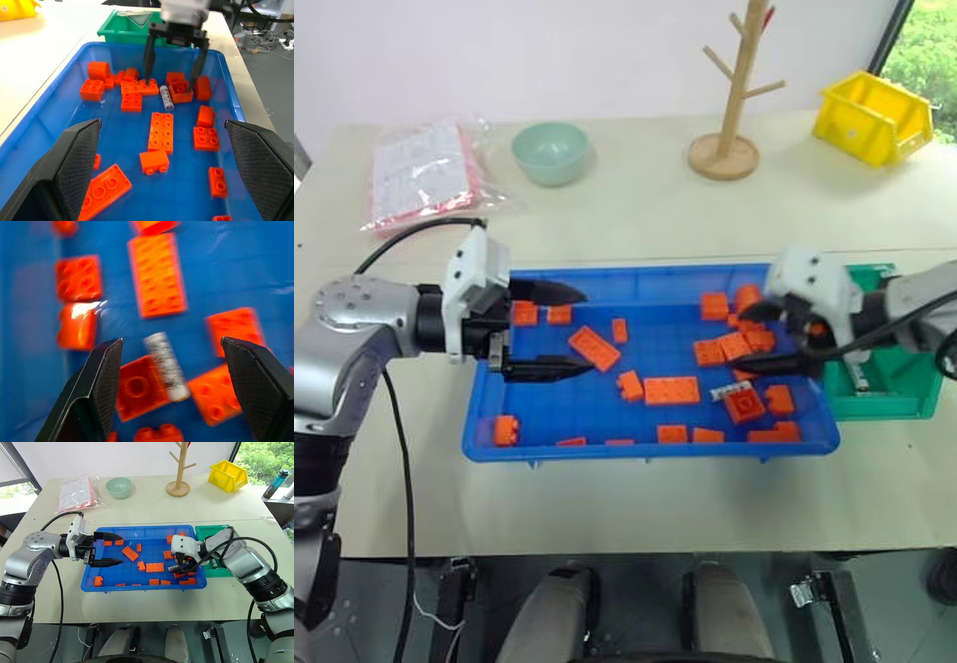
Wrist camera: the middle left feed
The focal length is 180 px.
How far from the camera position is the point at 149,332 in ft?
0.434

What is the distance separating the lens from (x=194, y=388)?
4.70 inches

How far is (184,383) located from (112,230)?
0.130 meters

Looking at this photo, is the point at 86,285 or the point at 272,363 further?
the point at 86,285

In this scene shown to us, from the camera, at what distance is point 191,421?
0.120 m

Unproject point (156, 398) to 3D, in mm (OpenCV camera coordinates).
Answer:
(7, 41, 111)

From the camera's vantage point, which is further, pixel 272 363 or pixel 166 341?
pixel 166 341

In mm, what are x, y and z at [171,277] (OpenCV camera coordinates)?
(20, -39, 131)

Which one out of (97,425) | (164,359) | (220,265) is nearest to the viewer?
(97,425)

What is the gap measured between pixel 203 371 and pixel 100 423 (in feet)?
0.281

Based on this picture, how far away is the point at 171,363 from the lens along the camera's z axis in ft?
0.384

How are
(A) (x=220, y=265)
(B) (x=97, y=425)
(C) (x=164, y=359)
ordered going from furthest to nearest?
1. (A) (x=220, y=265)
2. (C) (x=164, y=359)
3. (B) (x=97, y=425)

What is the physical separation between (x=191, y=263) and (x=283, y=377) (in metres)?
0.109

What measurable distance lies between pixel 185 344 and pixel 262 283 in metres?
0.083

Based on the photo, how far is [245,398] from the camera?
7.9 centimetres

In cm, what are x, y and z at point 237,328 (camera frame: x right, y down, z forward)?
(6.5, -0.2, 12.7)

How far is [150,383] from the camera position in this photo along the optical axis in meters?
0.112

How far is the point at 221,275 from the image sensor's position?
145 millimetres

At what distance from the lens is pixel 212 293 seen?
5.53 inches

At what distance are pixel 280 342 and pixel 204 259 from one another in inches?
3.39

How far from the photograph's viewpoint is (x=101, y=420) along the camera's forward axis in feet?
0.214

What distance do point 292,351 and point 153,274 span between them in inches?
4.69

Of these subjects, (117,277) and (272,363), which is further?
(117,277)
